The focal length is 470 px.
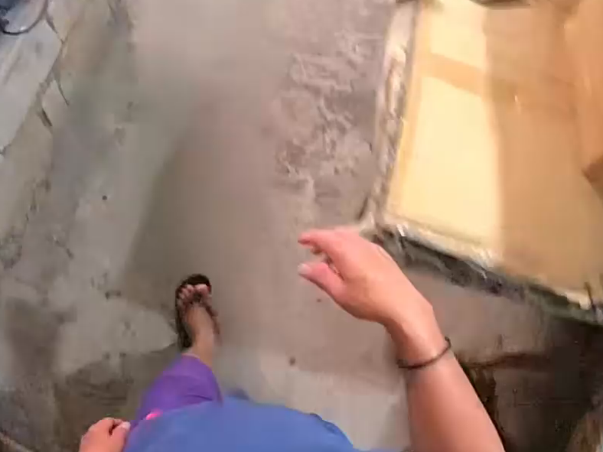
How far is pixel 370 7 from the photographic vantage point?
1730 millimetres

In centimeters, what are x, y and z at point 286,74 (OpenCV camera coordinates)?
(-4.2, -53.6, 162.2)

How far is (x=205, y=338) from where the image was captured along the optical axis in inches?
47.13

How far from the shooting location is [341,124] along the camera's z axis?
157.9 cm

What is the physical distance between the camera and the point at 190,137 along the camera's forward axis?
1.520 metres

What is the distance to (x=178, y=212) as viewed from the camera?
150.0 cm

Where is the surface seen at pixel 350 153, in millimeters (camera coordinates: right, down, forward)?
(166, -234, 1555)

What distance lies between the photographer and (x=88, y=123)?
138.1 centimetres

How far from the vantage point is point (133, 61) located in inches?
62.52

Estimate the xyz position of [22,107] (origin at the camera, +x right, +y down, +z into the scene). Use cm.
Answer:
(-78.9, -33.1, 113.6)

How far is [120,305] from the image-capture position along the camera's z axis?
1322 mm

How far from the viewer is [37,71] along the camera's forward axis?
3.833 ft
